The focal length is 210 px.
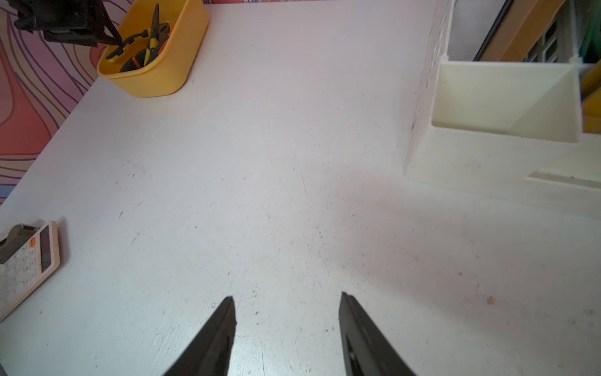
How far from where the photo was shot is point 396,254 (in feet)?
0.711

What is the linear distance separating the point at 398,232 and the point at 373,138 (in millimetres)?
114

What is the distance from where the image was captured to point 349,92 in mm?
308

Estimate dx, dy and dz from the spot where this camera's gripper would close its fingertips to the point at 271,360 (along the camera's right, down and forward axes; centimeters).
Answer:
(-2.2, 11.0, 11.5)

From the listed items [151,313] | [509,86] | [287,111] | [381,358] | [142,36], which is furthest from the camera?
[142,36]

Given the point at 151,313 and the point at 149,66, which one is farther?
the point at 149,66

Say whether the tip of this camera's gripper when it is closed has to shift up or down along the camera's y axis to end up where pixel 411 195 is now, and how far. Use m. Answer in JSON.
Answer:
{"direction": "up", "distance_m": 0.042}

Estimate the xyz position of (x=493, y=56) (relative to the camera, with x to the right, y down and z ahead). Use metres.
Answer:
(0.183, -0.111, 0.191)

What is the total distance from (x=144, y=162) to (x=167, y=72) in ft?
0.508

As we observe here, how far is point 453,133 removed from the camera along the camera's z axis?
0.520 feet

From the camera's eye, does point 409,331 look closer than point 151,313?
Yes

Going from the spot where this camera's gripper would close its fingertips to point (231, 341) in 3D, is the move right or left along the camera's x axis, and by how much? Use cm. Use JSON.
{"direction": "left", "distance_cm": 2.6}

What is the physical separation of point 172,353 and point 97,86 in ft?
1.867

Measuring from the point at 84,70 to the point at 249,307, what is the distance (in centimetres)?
71.7

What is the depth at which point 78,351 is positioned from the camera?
0.265 m

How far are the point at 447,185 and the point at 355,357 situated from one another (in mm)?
208

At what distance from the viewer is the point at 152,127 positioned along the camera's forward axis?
1.271ft

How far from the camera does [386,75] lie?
30.3cm

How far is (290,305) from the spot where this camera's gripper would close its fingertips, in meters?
0.144

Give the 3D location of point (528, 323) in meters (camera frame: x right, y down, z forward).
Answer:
(0.196, 0.104, 0.174)

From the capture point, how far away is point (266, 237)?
0.845 feet

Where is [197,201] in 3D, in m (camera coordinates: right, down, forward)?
(-0.137, 0.019, 0.303)

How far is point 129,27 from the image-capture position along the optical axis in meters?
0.457

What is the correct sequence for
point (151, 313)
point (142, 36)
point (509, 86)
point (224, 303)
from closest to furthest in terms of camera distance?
point (224, 303)
point (509, 86)
point (151, 313)
point (142, 36)

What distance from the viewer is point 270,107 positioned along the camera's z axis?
33.6cm

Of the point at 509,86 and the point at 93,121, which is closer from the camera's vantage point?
the point at 509,86

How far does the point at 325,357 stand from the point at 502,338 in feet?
0.490
